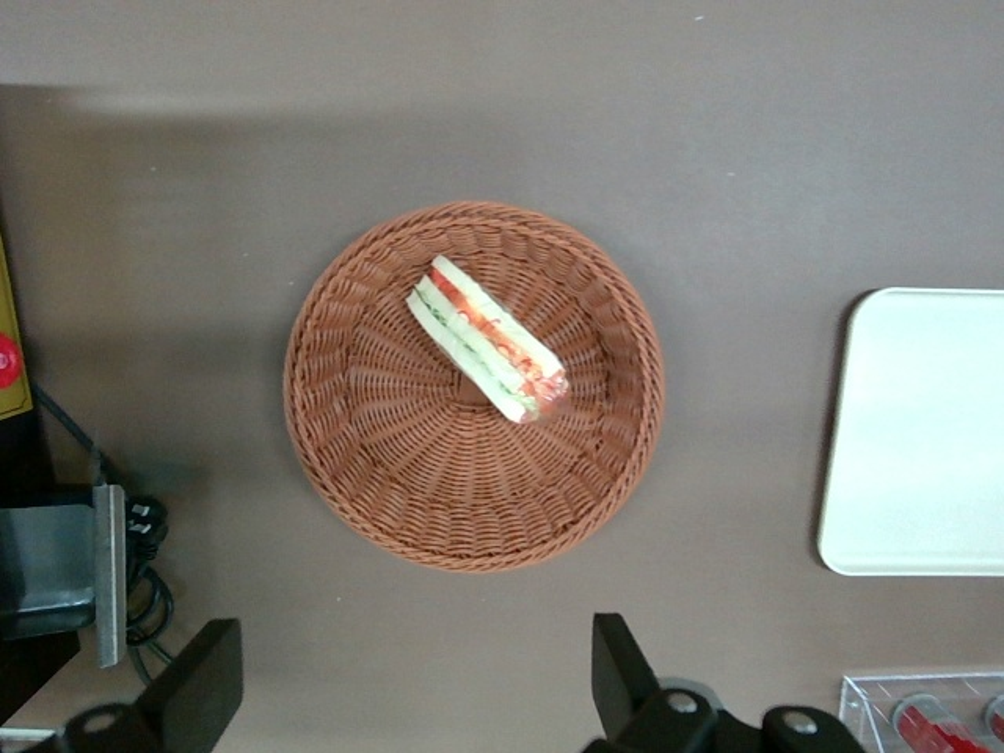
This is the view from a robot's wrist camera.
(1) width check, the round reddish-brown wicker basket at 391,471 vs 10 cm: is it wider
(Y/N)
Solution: Y
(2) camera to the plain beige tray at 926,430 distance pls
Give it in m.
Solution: 0.544
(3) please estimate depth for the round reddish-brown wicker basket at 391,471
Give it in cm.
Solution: 52.5
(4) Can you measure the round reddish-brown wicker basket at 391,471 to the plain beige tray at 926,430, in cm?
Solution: 47.9
